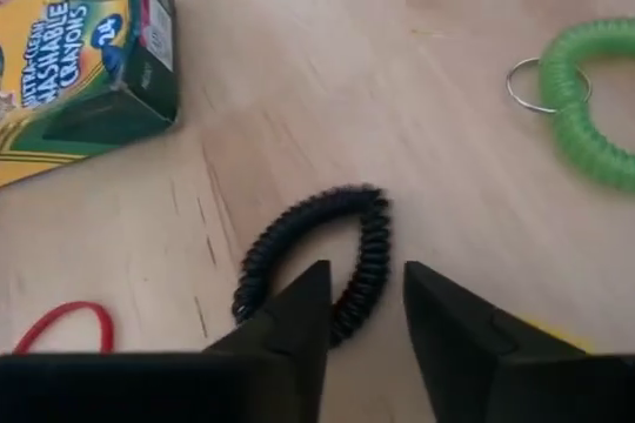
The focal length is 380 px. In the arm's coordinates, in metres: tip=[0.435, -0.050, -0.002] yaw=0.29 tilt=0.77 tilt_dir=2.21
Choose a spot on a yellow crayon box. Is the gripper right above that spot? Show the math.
Yellow crayon box: at (66, 81)
Going straight down, the gripper lands at: (370, 281)
Gap right in the image ≈ -0.102 m
Gap up in the image ≈ 0.073 m
Image right, in the arm's axes = (cos(yaw), sin(yaw)) = (cos(0.29), sin(0.29)) = (0.958, 0.286)
Image up, in the arm's axes = (-sin(yaw), cos(yaw)) = (-0.286, 0.958)
Move = gap right · image right + gap up · image up = -0.102 · (0.958, 0.286) + 0.073 · (-0.286, 0.958) = (-0.119, 0.041) m
New position = tip + move = (0.435, -0.050) + (-0.119, 0.041) = (0.316, -0.009) m
Distance to move = √((-0.119)² + 0.041²) = 0.126 m
Lined up (within 0.02 m)? 0.126 ≥ 0.02, so no
